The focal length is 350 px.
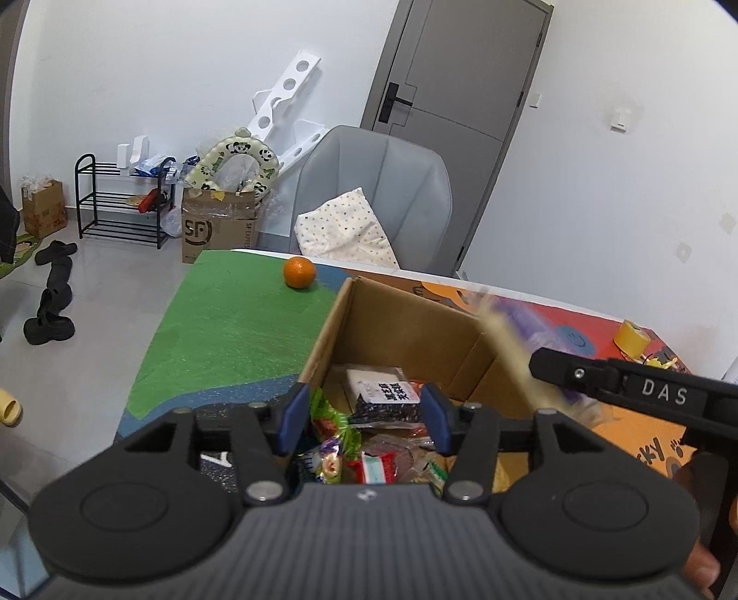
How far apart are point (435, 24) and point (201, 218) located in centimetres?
161.8

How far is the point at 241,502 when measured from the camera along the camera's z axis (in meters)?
0.06

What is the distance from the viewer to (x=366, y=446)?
0.796 feet

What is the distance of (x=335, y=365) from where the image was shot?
334 mm

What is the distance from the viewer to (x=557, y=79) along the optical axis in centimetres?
132.4

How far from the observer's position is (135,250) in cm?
163.9

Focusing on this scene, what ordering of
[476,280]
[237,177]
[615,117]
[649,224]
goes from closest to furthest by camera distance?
[649,224], [615,117], [237,177], [476,280]

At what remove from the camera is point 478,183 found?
1.95 meters

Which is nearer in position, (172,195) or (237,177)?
(237,177)

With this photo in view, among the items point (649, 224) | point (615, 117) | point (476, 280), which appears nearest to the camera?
point (649, 224)

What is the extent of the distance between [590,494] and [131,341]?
4.922 ft

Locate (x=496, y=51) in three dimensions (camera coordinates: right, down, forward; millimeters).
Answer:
(743, -1470, 1456)

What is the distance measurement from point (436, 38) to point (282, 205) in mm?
1295

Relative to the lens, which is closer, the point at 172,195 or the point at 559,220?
the point at 559,220

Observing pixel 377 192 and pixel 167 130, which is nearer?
pixel 377 192

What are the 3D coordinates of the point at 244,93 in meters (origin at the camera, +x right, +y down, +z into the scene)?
(-0.644, -1.133, 1.474)

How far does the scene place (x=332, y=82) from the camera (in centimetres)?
152.1

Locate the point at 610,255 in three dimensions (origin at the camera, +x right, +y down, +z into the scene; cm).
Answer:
(92.9, -20.3, 105.5)

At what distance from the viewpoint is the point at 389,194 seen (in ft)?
3.43

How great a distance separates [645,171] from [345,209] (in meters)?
1.11

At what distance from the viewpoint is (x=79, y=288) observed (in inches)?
49.87

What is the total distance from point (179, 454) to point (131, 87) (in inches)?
85.64

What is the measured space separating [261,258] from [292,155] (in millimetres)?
1373
